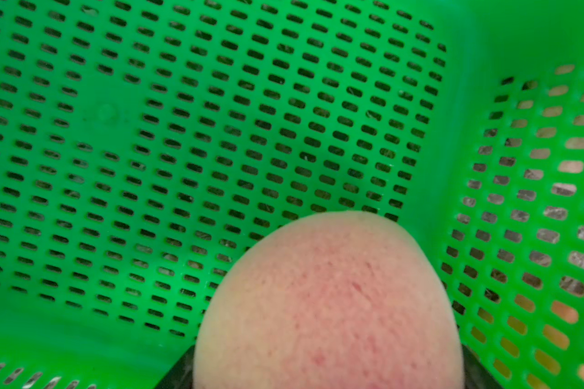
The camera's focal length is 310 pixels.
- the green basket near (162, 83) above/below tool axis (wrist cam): up 6.4 centimetres
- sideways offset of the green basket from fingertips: left 7.1 centimetres
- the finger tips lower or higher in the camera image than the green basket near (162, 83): lower
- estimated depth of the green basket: 13.4 centimetres
